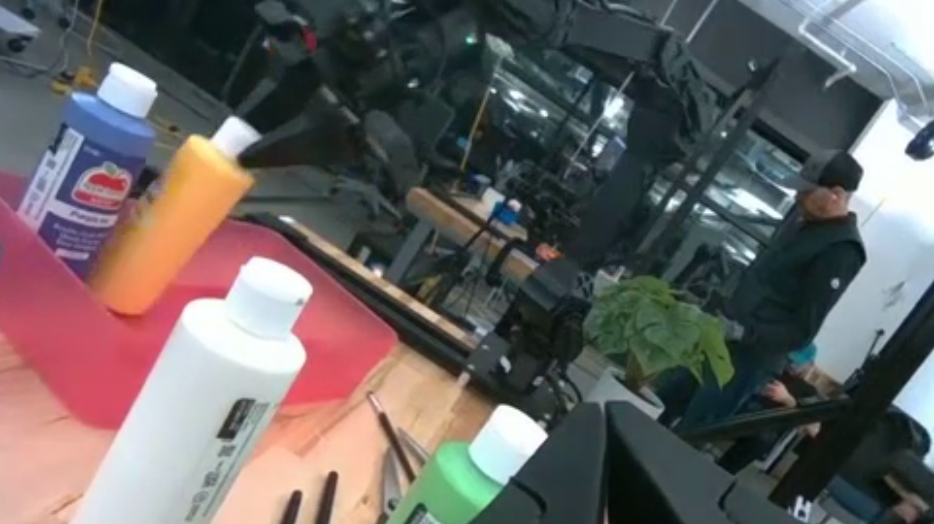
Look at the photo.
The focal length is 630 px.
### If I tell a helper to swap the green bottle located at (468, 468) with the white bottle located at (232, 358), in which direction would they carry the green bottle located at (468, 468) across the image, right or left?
Left.

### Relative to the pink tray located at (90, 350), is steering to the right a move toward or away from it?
Away from.

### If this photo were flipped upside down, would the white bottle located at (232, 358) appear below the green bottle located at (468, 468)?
Yes.

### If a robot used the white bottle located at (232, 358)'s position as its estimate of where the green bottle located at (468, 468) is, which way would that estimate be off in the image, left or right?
Left.

